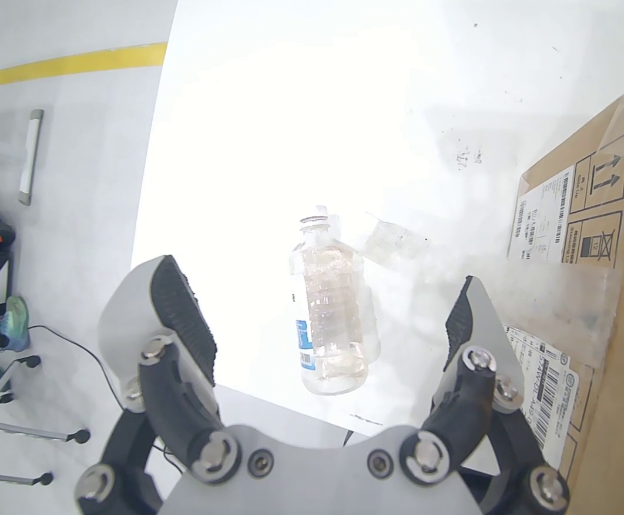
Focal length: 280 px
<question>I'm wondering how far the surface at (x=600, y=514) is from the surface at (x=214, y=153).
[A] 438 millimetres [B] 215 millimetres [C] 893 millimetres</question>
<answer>A</answer>
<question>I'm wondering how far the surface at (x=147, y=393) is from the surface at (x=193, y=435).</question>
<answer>19 millimetres</answer>
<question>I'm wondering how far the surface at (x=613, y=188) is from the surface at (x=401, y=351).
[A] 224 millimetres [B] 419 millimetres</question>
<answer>A</answer>
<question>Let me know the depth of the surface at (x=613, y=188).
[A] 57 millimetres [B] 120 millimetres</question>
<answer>B</answer>
